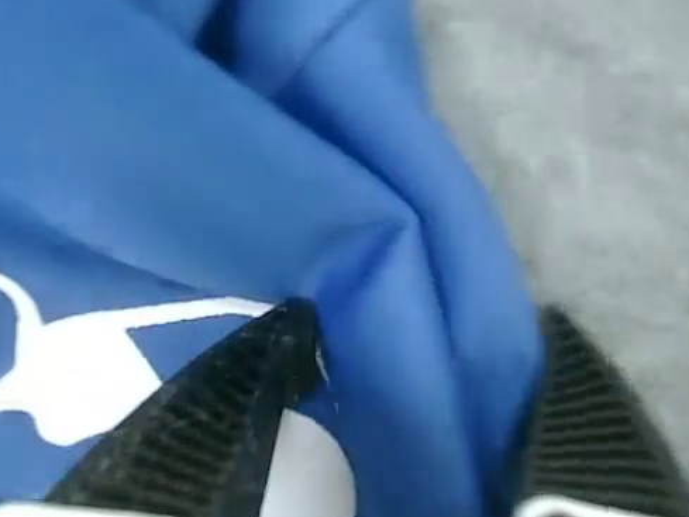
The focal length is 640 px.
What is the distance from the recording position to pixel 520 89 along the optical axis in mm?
115

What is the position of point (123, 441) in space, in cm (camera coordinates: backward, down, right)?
(-9.3, 2.6, -3.2)

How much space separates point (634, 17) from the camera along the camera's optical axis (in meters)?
0.112

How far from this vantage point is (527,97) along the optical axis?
0.377ft

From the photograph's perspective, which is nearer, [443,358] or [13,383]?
[443,358]

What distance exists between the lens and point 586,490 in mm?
82

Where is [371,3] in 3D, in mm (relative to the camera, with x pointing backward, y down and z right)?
(-104, -42, 4)

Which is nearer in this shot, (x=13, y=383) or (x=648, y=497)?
(x=648, y=497)

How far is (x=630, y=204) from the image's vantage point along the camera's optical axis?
0.392 ft

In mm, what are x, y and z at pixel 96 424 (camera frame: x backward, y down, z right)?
(-131, 33, -50)

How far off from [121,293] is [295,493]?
0.171 ft

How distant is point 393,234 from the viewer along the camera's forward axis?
11.0 cm

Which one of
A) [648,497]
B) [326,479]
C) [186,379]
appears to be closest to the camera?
[648,497]

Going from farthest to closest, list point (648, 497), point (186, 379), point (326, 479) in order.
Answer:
point (326, 479) > point (186, 379) > point (648, 497)

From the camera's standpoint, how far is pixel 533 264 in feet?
0.401

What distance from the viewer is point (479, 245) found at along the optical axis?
108mm

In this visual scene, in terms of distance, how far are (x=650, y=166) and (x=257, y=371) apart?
80 millimetres

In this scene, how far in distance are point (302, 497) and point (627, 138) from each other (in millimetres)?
92

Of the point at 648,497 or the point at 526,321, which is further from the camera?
the point at 526,321

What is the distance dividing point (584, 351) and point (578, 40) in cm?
5.5

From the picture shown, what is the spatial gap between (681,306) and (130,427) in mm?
102

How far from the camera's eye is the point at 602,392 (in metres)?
0.099

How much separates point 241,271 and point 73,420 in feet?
0.152
